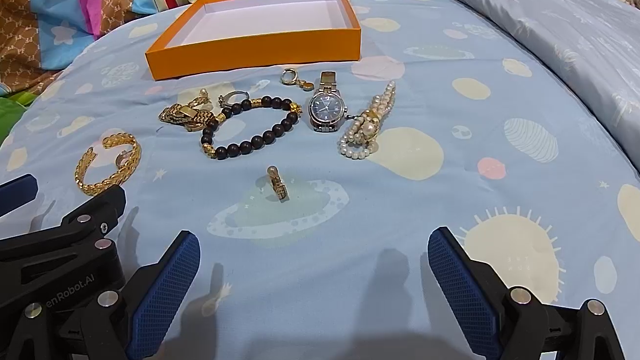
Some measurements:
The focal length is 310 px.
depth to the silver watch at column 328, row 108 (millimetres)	204
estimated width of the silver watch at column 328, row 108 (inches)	1
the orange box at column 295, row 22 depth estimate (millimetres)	356
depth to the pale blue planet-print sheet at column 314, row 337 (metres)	0.11
